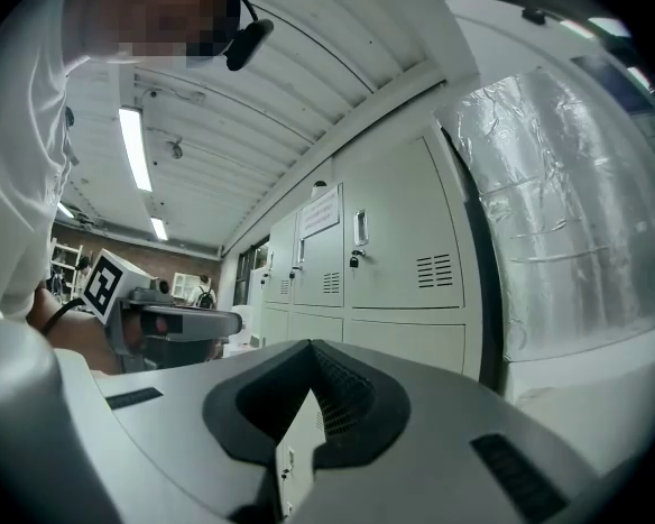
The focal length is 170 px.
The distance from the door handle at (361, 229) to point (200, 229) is 165.7 inches.
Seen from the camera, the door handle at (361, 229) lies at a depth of 18.3 inches.
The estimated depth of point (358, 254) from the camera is 17.7 inches.
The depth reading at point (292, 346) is 3.8 inches.
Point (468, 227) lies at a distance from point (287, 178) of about 74.8 inches.
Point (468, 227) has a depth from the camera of 10.6 inches.
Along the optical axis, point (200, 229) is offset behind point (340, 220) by 108.6 inches.
